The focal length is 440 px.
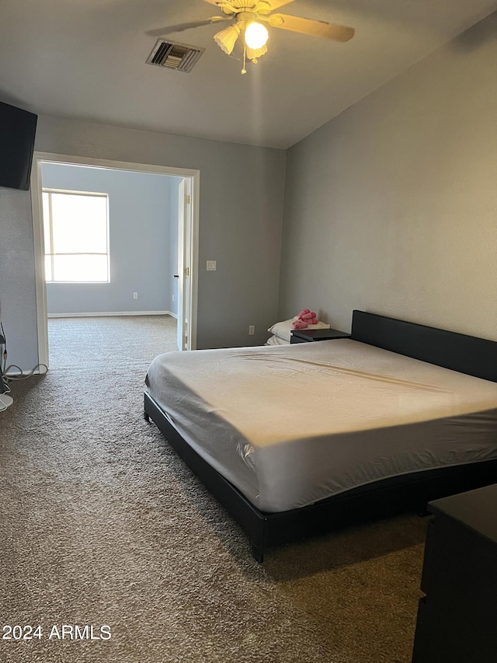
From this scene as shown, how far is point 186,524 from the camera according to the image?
2164 mm

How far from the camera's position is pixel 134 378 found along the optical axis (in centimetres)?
448

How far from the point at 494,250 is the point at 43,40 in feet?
11.0

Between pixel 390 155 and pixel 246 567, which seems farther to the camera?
pixel 390 155

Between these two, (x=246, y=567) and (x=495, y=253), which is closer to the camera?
(x=246, y=567)

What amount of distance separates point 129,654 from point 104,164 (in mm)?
4282

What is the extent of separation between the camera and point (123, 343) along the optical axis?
19.8 ft

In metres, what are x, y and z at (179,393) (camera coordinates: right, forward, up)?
(-0.41, 2.63, -0.37)

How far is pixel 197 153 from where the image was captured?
16.2ft

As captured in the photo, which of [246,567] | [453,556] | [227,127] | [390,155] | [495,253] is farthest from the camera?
[227,127]

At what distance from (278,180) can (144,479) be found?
13.0 ft

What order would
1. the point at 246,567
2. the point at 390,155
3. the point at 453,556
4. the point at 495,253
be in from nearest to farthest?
1. the point at 453,556
2. the point at 246,567
3. the point at 495,253
4. the point at 390,155

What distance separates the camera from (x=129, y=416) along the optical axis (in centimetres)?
347

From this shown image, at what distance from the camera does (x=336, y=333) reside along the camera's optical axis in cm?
430

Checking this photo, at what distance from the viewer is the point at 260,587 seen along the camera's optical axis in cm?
177

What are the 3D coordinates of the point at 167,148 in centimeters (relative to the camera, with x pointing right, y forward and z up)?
(-87, 479, 197)

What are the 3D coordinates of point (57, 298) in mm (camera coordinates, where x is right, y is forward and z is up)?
(-3416, 7961, 584)

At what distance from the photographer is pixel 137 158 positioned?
4.68 m

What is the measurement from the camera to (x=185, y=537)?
6.77 ft

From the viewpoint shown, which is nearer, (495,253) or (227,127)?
(495,253)

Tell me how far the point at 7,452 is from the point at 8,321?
1964 millimetres

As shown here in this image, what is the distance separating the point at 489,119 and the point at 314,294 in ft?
7.81

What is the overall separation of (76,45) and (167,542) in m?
3.28
